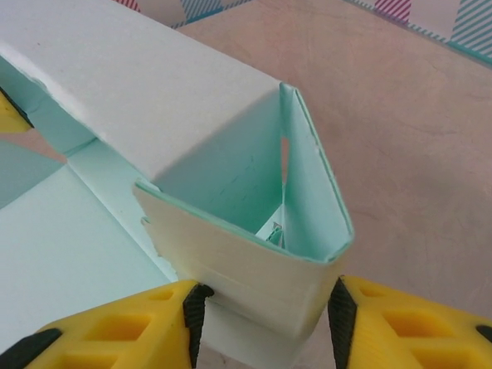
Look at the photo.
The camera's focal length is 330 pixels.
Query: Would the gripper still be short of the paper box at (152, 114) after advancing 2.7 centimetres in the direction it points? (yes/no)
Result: No
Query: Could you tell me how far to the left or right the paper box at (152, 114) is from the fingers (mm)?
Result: Left 29 millimetres
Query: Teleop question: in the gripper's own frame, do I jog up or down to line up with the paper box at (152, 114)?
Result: Up
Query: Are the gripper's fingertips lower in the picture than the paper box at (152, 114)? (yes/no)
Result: Yes
